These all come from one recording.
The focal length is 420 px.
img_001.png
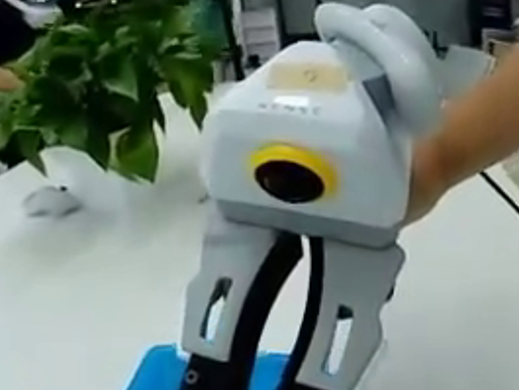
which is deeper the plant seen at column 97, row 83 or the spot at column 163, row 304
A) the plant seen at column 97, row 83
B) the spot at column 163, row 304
A
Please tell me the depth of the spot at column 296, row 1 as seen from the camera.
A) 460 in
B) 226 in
B
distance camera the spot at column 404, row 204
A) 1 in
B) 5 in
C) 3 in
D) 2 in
B
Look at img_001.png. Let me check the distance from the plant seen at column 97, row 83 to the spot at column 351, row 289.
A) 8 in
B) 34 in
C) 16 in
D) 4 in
C
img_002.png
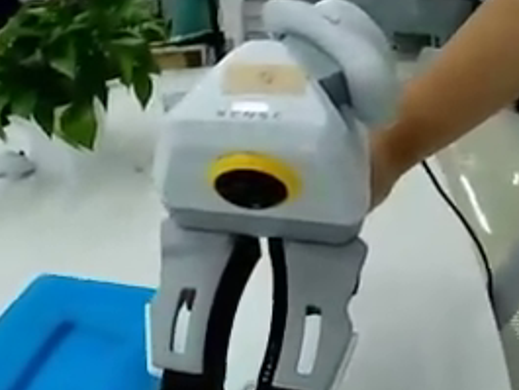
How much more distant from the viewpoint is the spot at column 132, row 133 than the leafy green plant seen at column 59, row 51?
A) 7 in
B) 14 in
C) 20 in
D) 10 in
B
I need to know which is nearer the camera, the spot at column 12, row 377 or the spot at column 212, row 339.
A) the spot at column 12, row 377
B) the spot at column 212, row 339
B
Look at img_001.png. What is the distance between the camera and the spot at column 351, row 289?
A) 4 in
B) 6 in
B
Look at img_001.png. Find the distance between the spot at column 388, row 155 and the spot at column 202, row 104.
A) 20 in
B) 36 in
A
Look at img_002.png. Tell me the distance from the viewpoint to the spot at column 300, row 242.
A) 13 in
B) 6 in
B
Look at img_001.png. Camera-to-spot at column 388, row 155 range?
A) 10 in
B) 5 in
B
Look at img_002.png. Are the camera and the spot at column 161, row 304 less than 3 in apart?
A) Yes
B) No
B
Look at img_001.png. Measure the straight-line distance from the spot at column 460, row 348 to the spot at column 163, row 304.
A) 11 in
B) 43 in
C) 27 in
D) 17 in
A
